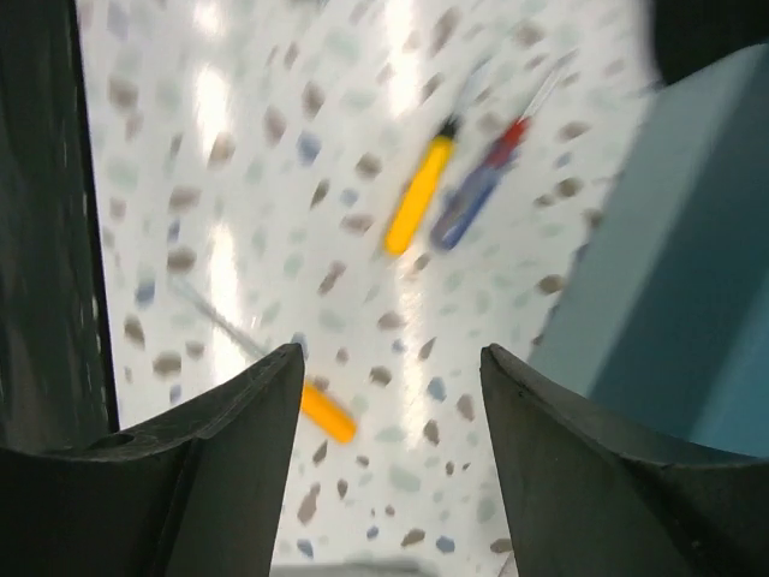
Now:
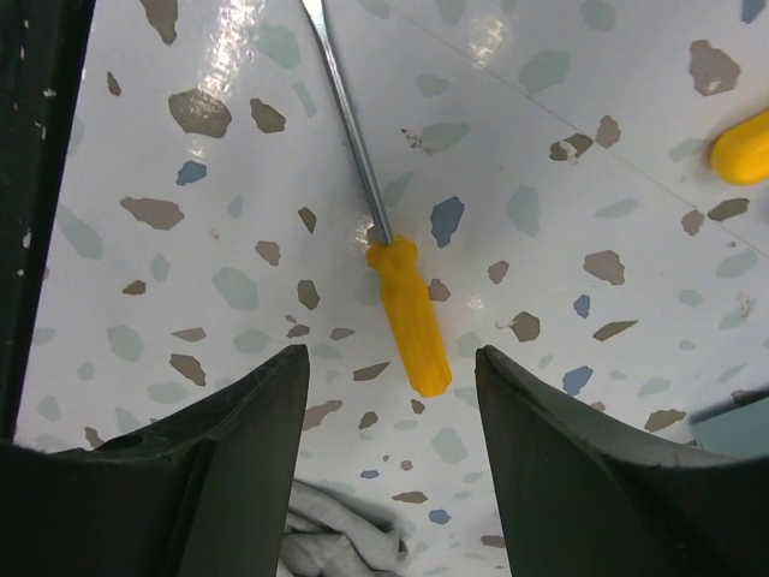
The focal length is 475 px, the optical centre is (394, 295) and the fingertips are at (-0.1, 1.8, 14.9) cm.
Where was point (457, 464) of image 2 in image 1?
[420, 490]
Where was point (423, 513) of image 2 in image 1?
[432, 548]
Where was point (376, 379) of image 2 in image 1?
[327, 455]
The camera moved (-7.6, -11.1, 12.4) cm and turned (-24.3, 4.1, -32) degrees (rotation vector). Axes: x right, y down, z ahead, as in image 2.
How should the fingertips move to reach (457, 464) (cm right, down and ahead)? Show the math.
Match in image 1: (420, 490)
Lens distortion: small
With the camera's turn undone = (420, 490) rotated by (24.3, -4.1, 32) degrees = (340, 265)
Shift in y = 265 − 464 = -199 px
Pixels from centre = 265 − 295 = -30 px
Depth = (focal length × move down − pixels from centre × move ahead) / shift = (475 × (-11.1) − (-30) × 12.4) / (-199) = (-5272.5 − (-372)) / (-199) = -4900.5 / (-199) = 24.6 cm
Right of the camera = (x − centre x) × depth / focal length = (457 − 394) × 24.6 / 475 = 3.3 cm
Down from the camera = (y − centre y) × depth / focal length = (464 − 295) × 24.6 / 475 = 8.8 cm
Offset = (right, down, depth) − fingertips = (3.3, 8.8, 24.6) − (-0.1, 1.8, 14.9) = (3.4, 7.0, 9.7) cm
Between the fingers? no
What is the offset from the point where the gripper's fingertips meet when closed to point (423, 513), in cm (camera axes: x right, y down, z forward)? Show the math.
Match in image 1: (432, 548)
Lens distortion: small
With the camera's turn undone = (432, 548) rotated by (24.3, -4.1, 32) degrees = (324, 311)
Shift in y = 311 − 513 = -202 px
Pixels from centre = 311 − 295 = 16 px
Depth = (focal length × move down − pixels from centre × move ahead) / shift = (475 × (-11.1) − 16 × 12.4) / (-202) = (-5272.5 − 198.4) / (-202) = -5470.9 / (-202) = 27.1 cm
Right of the camera = (x − centre x) × depth / focal length = (423 − 394) × 27.1 / 475 = 1.7 cm
Down from the camera = (y − centre y) × depth / focal length = (513 − 295) × 27.1 / 475 = 12.4 cm
Offset = (right, down, depth) − fingertips = (1.7, 12.4, 27.1) − (-0.1, 1.8, 14.9) = (1.8, 10.6, 12.2) cm
Between the fingers? no
